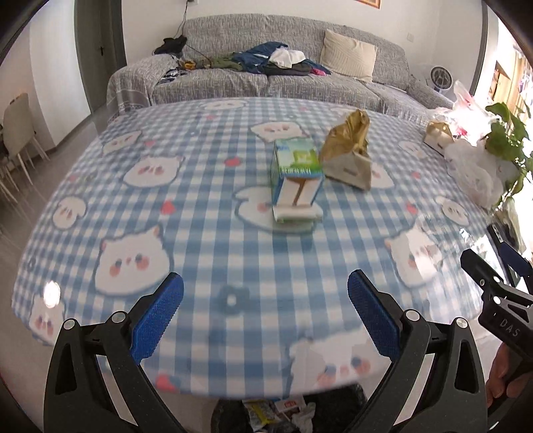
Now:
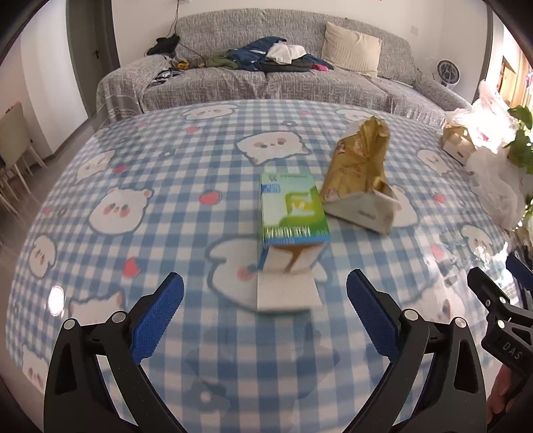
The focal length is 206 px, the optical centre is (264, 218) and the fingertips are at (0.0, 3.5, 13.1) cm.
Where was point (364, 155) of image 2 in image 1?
[350, 138]
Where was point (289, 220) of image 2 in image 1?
[296, 164]
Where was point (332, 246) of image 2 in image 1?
[326, 194]
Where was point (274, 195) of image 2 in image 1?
[285, 151]
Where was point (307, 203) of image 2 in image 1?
[308, 157]
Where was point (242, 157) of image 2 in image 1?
[255, 137]
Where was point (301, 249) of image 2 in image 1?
[305, 182]
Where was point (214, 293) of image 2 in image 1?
[240, 220]
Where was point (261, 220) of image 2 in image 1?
[277, 165]
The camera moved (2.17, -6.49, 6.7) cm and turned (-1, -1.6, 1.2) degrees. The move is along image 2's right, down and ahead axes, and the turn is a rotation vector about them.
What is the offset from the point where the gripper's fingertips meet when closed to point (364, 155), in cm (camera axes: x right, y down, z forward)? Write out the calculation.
Match in image 1: (350, 138)
Lens distortion: too large to triangulate
Depth by eye: about 25.4 cm
Right of the camera: about 14.0 cm
Down from the camera: about -8.9 cm
Offset = (right, down, depth) - fingertips = (14.0, -8.9, 25.4) - (0.0, 3.5, 13.1) = (14.0, -12.4, 12.3) cm
Between the fingers? no
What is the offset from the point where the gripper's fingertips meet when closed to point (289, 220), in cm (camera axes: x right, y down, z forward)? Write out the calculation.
Match in image 1: (296, 164)
Lens distortion: small
With the camera's turn undone = (296, 164) rotated by (1, 1.6, -1.2) degrees = (301, 159)
Disparity in y = 159 - 220 = -61 px
Pixels from centre = 159 - 218 = -59 px
Depth = (focal length * move down - pixels from centre * move ahead) / disparity = (206 * (-6.49) - (-59) * 6.7) / (-61) = (-1336.94 - (-395.3)) / (-61) = -941.64 / (-61) = 15.4 cm
Right of the camera = (x - centre x) * depth / focal length = (289 - 264) * 15.4 / 206 = 1.9 cm
Down from the camera = (y - centre y) * depth / focal length = (220 - 218) * 15.4 / 206 = 0.1 cm
Offset = (right, down, depth) - fingertips = (1.9, 0.1, 15.4) - (0.0, 3.5, 13.1) = (1.9, -3.4, 2.3) cm
Between the fingers? no
